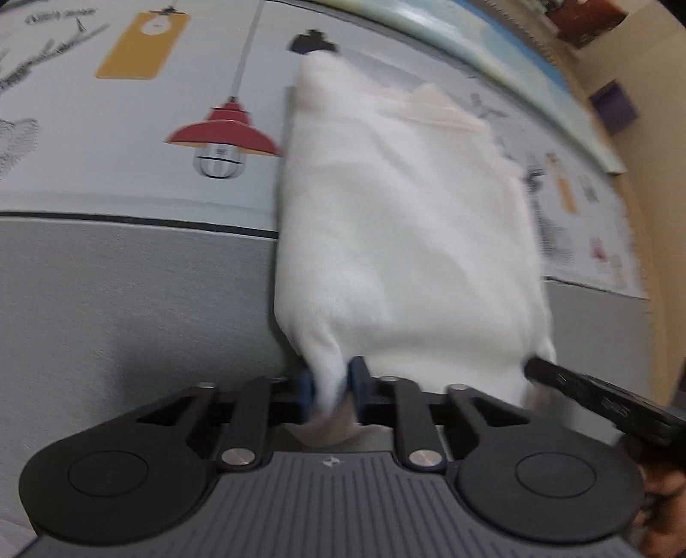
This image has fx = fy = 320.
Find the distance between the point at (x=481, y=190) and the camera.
About 7.9 in.
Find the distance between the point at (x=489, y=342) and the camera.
About 7.2 in.
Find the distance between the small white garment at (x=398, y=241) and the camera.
About 6.5 in.
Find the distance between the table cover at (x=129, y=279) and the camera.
About 5.8 in.
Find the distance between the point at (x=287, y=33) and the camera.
About 9.5 in.
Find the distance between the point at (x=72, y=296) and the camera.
About 5.2 in.
